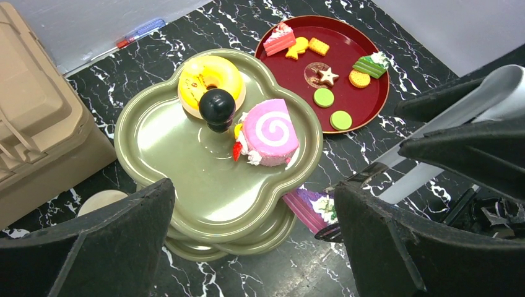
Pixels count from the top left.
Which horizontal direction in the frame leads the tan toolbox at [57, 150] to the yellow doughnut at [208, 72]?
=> Right
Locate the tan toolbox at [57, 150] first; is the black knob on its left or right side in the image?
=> Right
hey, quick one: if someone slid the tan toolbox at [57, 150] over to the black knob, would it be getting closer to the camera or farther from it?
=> Closer
